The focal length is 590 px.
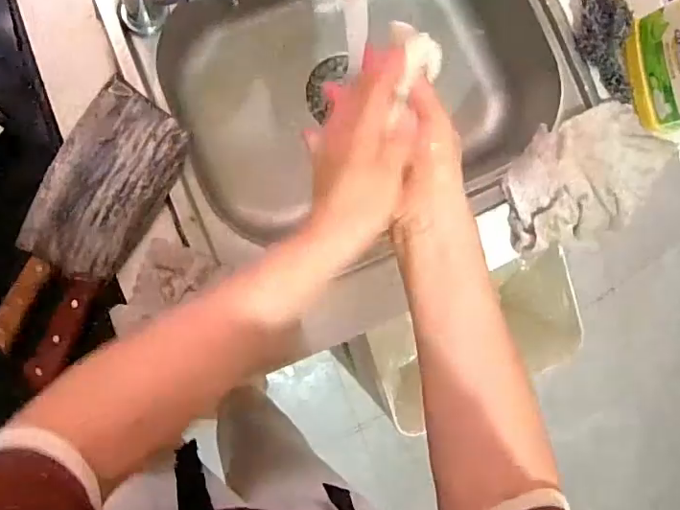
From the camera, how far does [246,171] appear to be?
0.728m

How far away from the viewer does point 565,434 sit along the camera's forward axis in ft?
5.155

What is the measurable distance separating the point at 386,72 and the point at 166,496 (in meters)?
0.445

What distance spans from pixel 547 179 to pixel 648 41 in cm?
23.1

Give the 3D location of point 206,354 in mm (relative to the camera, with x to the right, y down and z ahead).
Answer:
(-81, 62, 354)

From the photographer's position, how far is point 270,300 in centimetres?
37.2

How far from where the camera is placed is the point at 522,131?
0.759m

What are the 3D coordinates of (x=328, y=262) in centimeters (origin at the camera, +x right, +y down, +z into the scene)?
(-0.7, 0.5, 38.2)

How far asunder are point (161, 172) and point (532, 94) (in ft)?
1.649

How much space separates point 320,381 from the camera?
1394 mm

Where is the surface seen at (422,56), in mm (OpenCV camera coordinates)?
(66, -149, 430)

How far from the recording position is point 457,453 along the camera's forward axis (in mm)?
381

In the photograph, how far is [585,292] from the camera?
155.1 cm

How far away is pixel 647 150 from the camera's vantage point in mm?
671

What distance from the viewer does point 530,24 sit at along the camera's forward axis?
744mm
